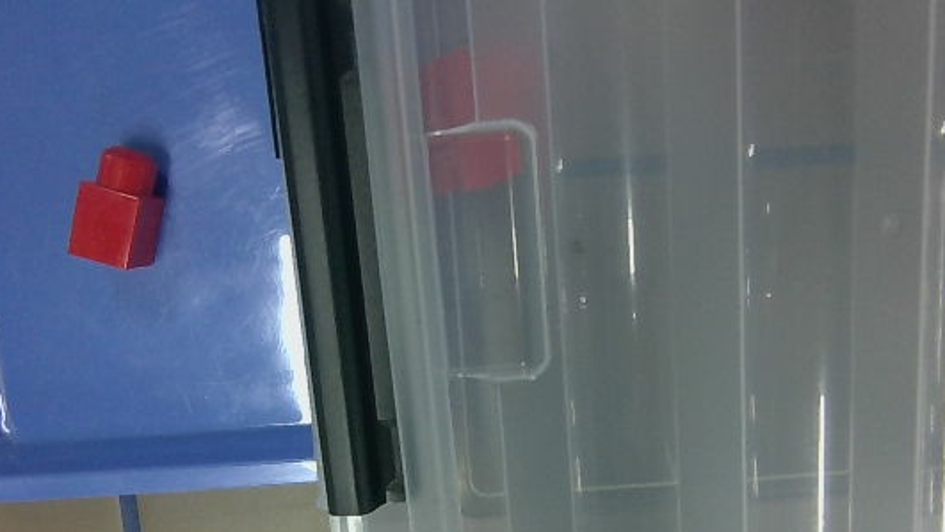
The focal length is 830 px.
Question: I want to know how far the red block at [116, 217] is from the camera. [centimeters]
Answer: The red block at [116, 217] sits about 40.9 centimeters away.

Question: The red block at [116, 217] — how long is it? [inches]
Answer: 2.3 inches, roughly.

